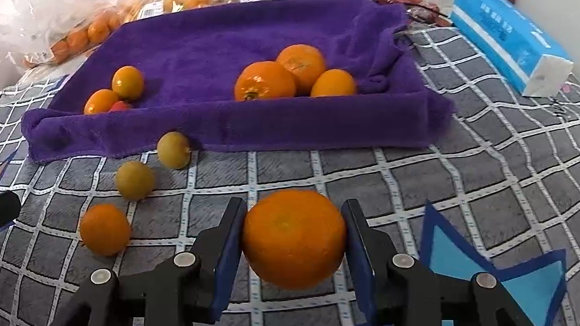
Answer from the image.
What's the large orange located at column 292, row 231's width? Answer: Around 37 millimeters, I'd say.
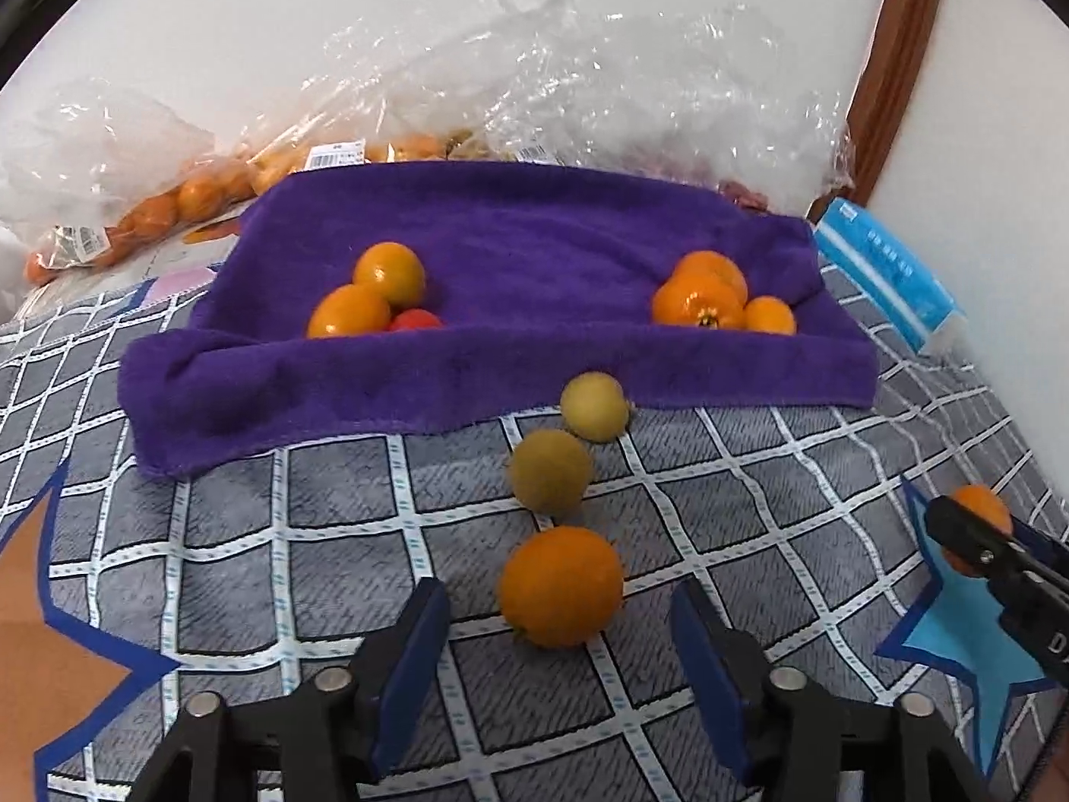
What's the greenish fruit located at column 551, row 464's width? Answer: Around 25 millimeters, I'd say.
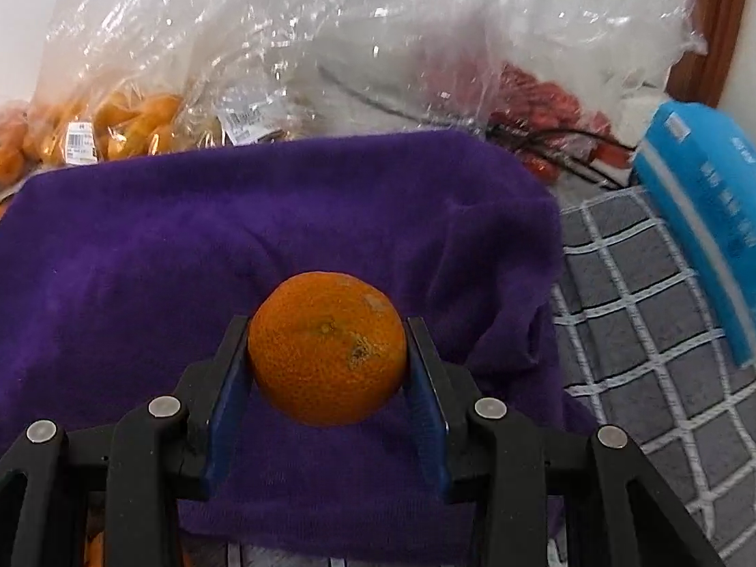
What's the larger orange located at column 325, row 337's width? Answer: Around 39 millimeters, I'd say.
